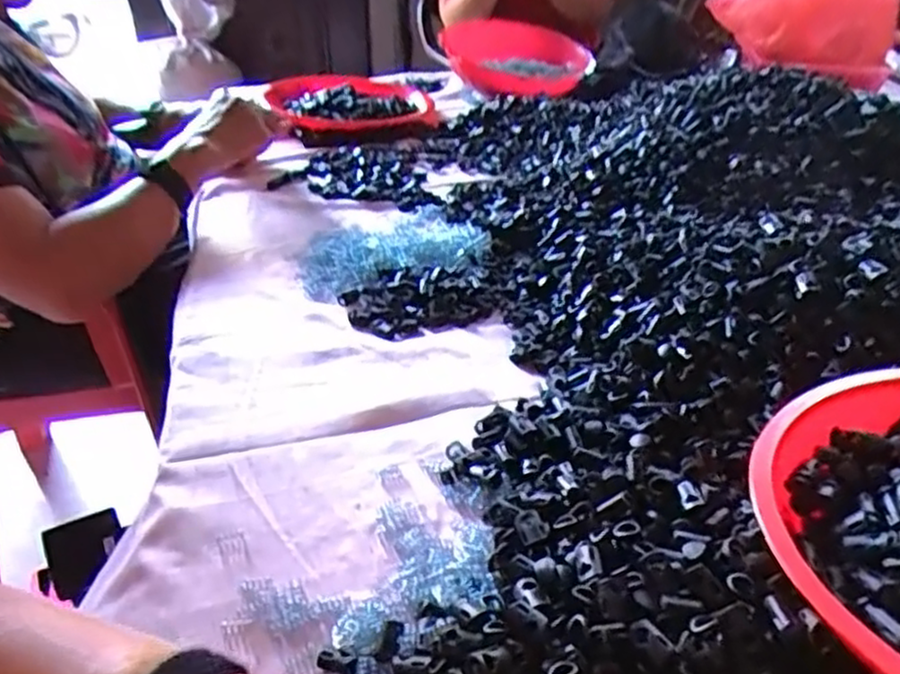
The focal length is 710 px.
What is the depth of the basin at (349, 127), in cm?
103.1
